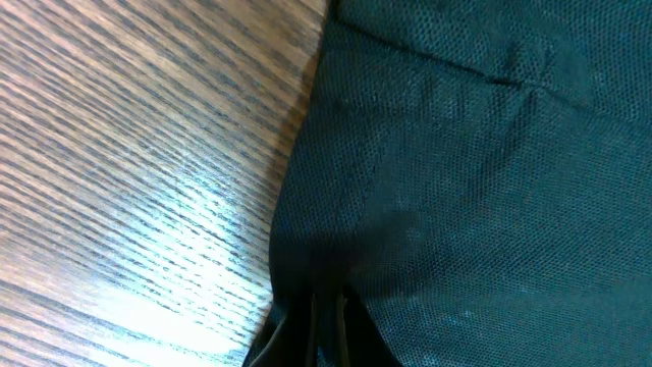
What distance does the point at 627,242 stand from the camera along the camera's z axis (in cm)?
10.1

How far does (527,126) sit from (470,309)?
5.7 centimetres

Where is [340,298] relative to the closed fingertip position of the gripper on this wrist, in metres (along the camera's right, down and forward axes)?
(0.004, -0.006, -0.014)

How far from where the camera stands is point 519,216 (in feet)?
0.31

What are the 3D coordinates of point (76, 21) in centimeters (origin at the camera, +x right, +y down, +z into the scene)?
(-5.5, -3.6, 7.2)

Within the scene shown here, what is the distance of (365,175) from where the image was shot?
0.284ft

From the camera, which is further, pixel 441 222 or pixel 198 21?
pixel 441 222

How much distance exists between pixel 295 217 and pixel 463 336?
0.07 meters

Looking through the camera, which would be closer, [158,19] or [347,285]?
[158,19]

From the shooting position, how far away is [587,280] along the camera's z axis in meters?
0.10

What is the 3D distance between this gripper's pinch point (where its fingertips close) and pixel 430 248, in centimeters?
3.5

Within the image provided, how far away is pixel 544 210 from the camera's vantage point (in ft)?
0.31

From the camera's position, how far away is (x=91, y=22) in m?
0.07

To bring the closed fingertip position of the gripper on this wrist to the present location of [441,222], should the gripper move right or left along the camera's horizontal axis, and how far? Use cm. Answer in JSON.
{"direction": "right", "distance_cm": 3.3}

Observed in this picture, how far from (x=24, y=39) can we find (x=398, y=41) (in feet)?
0.28

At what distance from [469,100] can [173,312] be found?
10.4 cm

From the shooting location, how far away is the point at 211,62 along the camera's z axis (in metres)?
0.08

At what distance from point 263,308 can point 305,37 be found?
7.7 cm

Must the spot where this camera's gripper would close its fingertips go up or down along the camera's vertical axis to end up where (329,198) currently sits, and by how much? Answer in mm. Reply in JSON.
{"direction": "up", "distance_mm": 30}

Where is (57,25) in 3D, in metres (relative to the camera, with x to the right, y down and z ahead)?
(-0.060, -0.035, 0.073)

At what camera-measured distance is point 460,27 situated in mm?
77

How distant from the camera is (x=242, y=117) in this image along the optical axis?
0.264ft

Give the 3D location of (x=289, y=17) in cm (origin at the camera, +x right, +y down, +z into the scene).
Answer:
(-0.8, -3.7, 7.3)

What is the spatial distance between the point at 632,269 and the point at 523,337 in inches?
1.58
